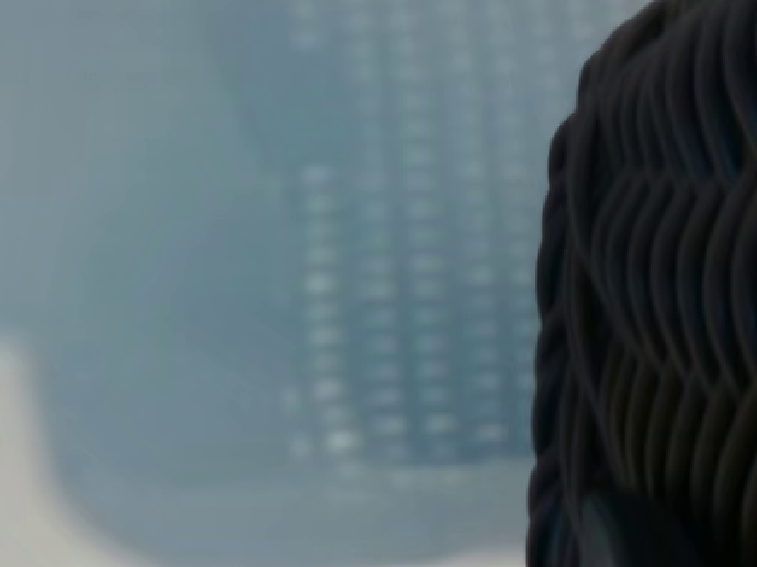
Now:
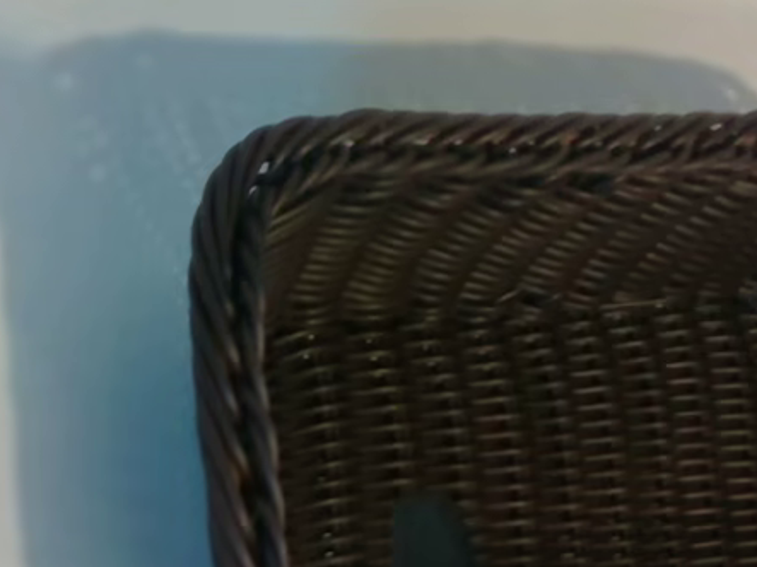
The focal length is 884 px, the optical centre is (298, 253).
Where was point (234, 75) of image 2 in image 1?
out of view
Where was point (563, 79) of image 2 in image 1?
out of view
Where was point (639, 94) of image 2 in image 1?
out of view
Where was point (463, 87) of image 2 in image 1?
out of view
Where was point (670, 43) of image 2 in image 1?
out of view
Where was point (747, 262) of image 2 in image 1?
out of view
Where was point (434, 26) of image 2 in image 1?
out of view
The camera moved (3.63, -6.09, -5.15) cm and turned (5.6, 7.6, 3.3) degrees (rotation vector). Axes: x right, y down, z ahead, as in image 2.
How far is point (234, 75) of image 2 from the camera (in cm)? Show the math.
In image 1: out of view, so can't triangulate
Estimated depth ≈ 27.5 cm
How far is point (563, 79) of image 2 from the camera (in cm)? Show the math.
In image 1: out of view, so can't triangulate
Estimated depth ≈ 32.2 cm
